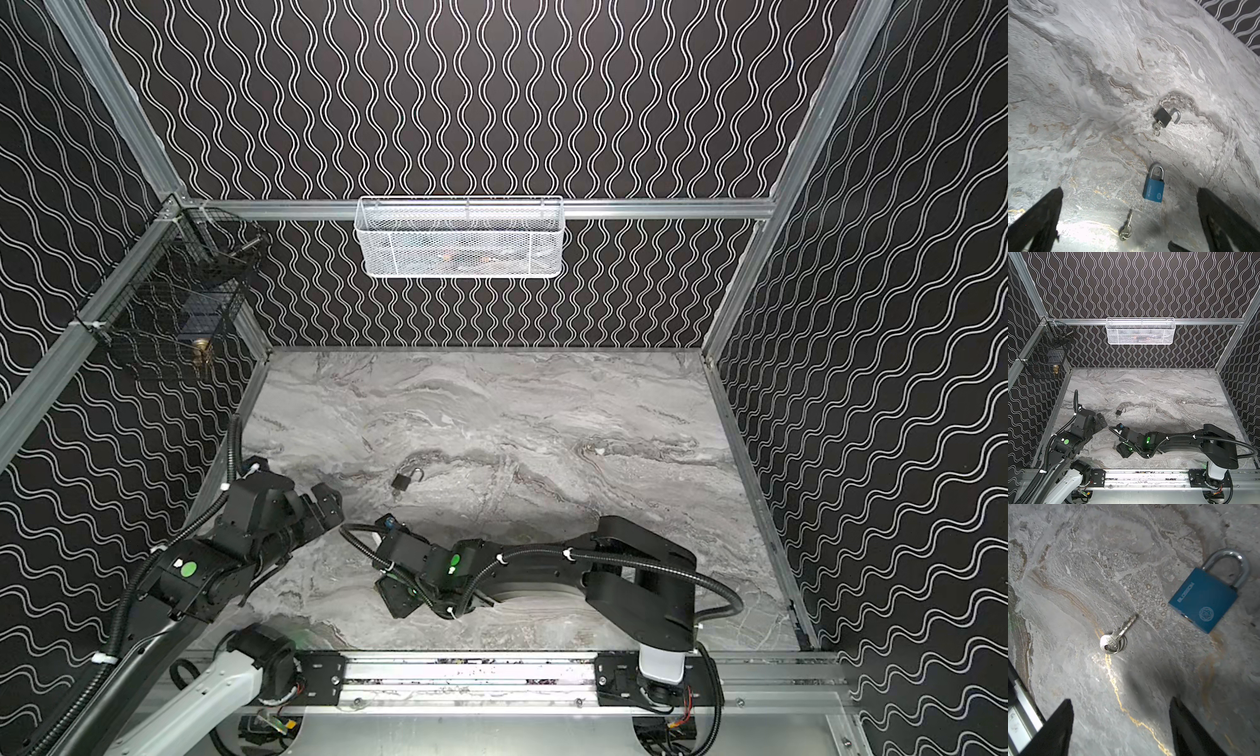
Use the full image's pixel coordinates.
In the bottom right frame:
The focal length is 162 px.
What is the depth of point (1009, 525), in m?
0.208
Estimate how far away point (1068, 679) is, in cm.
16.1
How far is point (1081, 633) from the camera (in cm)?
16.2
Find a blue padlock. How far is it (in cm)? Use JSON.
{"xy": [1202, 600], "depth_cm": 12.2}
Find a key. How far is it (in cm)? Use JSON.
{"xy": [1118, 635], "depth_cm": 15.2}
